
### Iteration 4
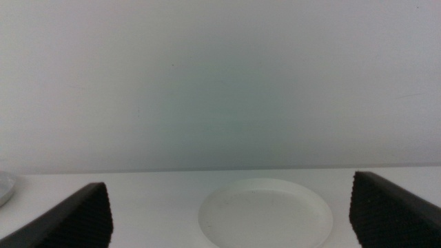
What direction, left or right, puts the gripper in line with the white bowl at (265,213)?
right

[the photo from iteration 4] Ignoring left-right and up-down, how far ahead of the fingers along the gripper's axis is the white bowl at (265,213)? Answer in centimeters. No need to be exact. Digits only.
30


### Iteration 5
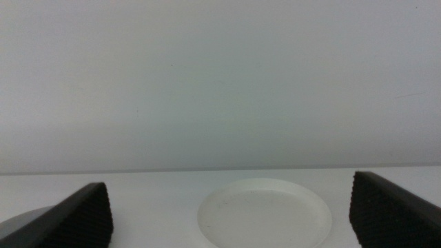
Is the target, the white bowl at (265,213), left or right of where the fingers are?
right

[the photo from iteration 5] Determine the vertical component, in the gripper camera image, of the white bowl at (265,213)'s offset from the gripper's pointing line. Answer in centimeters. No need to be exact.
22 down

